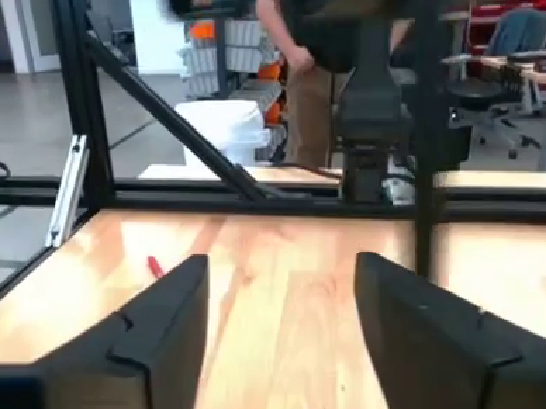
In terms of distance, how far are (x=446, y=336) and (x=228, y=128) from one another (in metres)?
2.143

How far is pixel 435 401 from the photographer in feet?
0.243

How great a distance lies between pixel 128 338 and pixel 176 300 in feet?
0.048

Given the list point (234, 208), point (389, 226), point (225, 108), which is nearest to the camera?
point (389, 226)

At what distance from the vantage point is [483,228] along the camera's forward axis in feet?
1.804

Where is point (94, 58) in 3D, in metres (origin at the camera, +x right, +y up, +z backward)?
(-0.221, 0.181, -0.543)

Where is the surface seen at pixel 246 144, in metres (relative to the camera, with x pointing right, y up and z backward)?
(-0.134, 0.300, -2.256)

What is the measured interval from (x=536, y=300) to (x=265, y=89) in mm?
2751

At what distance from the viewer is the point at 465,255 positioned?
49.8 cm

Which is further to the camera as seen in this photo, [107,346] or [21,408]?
[107,346]

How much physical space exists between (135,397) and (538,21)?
3810mm

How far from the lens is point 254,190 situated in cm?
59.2

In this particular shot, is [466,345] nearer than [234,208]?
Yes

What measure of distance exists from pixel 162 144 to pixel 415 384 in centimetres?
358.7

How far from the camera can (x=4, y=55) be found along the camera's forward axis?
4409mm

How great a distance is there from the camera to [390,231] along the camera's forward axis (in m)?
0.551

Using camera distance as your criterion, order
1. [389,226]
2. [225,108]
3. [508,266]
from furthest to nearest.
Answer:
[225,108], [389,226], [508,266]

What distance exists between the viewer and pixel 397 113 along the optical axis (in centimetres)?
51.4

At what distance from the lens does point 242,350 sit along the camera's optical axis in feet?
1.199

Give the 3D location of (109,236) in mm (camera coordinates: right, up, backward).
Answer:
(-203, -40, -548)

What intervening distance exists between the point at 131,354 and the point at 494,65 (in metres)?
2.766

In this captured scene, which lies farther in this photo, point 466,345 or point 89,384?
point 466,345

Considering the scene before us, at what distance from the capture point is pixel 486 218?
1.842 ft
